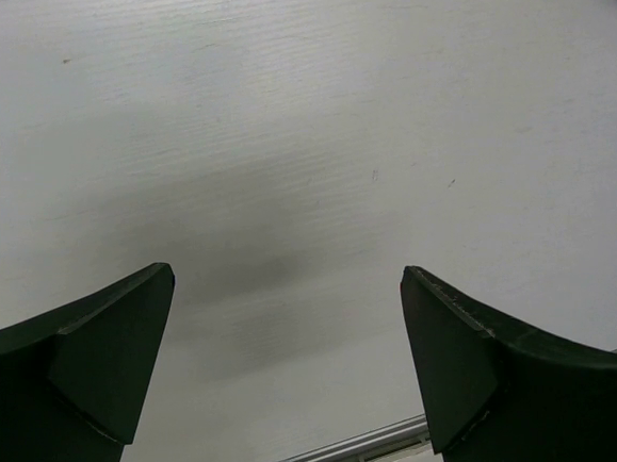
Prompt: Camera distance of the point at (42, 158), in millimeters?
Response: Approx. 202 millimeters

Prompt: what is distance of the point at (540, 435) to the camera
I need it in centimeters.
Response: Approx. 6.5 centimeters

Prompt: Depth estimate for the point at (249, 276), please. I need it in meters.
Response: Approx. 0.252 meters

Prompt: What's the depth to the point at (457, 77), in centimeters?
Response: Approx. 23.8 centimeters

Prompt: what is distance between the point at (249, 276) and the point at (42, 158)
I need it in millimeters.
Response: Approx. 126 millimeters

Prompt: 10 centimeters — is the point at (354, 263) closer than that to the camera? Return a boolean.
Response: False

